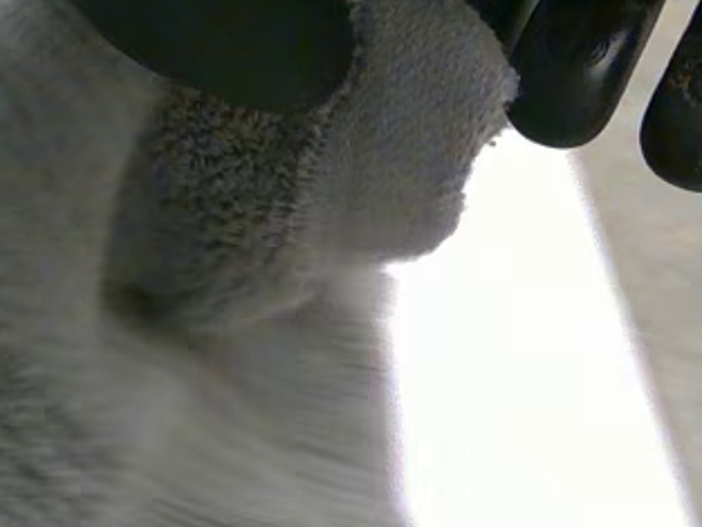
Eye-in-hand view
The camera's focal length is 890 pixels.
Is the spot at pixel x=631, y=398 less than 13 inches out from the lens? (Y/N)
N
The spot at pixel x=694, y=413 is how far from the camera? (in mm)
623 millimetres
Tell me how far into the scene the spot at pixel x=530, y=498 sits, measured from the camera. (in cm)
44.4 centimetres
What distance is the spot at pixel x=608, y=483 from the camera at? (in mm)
518 millimetres
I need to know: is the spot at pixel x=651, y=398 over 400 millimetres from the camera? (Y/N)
Y
